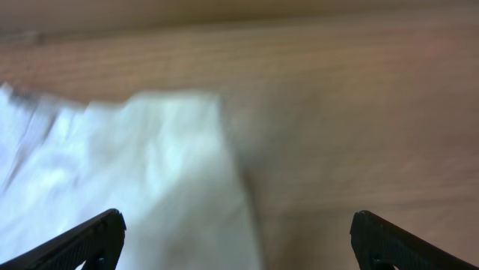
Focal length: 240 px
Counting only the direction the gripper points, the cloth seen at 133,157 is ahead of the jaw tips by 10.6 centimeters.
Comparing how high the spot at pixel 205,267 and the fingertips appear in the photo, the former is lower.
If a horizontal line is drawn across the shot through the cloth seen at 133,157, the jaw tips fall below it.
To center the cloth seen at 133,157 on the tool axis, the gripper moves 8.9 centimeters left and 3.2 centimeters down.
